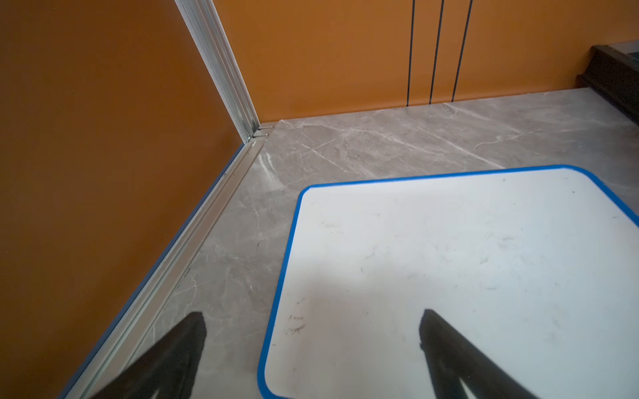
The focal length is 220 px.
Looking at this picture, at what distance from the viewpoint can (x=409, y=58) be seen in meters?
0.364

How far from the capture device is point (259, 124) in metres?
0.498

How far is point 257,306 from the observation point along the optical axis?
0.677 feet

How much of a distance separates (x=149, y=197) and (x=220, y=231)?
0.362 ft

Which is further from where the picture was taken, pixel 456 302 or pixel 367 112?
pixel 367 112

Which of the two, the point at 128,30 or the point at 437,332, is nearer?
the point at 437,332

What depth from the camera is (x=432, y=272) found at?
7.48 inches

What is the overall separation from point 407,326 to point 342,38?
38.9 centimetres

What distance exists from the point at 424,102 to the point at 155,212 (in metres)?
0.461

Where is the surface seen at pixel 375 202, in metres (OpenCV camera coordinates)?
(0.072, 0.008, 0.255)

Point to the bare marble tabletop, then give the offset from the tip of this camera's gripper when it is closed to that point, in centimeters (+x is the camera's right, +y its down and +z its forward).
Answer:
(242, 242), offset (-8.2, 0.1, 16.8)

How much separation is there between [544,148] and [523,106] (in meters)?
0.092

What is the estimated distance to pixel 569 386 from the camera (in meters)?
0.130

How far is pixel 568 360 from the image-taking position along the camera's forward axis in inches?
5.41

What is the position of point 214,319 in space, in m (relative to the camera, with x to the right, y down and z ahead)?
(-0.091, 0.108, 0.208)

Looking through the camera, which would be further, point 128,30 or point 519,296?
point 128,30

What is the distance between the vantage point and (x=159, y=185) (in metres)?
0.312

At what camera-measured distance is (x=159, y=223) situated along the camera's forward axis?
0.310 meters
